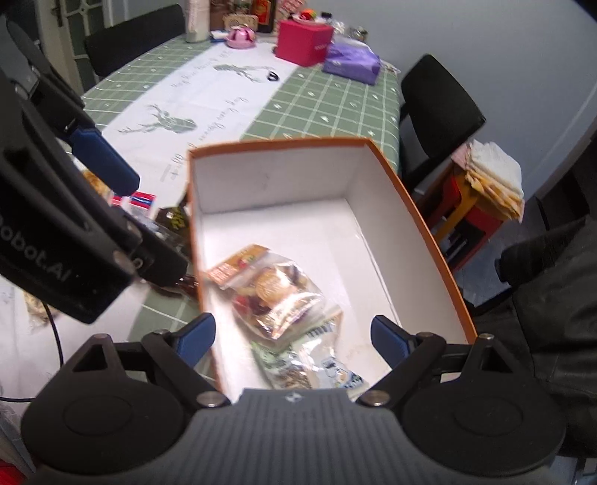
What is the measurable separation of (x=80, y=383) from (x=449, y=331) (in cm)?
27.5

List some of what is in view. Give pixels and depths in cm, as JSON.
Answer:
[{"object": "purple tissue pack", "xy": [353, 62], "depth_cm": 59.7}, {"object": "dark packet", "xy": [175, 220], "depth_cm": 29.2}, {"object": "pink box", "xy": [304, 38], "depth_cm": 57.3}, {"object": "red-and-blue packet", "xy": [139, 199], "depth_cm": 34.5}, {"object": "pale green packet", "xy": [294, 366], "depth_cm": 23.2}]

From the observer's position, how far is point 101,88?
1.665ft

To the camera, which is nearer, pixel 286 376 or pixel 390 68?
pixel 286 376

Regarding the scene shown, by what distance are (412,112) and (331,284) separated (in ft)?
2.02

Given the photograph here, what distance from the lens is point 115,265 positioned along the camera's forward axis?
6.1cm

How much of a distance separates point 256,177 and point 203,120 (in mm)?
244

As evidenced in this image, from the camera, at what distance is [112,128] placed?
42.6cm

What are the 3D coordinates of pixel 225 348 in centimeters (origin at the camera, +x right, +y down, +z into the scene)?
(-7.3, 10.1, 27.5)

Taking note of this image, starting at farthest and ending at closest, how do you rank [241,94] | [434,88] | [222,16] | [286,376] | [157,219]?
[222,16] > [434,88] > [241,94] > [157,219] > [286,376]

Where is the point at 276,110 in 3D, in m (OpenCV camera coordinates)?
(-0.037, -0.280, 0.505)

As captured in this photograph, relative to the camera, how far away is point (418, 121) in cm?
63.2

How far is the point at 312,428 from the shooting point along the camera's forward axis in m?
0.05

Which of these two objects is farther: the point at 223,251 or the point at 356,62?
the point at 356,62

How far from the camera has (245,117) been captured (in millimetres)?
480

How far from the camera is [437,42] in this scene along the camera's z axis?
2.193 ft

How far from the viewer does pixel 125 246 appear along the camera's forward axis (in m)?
0.08

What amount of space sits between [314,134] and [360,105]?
0.19 meters
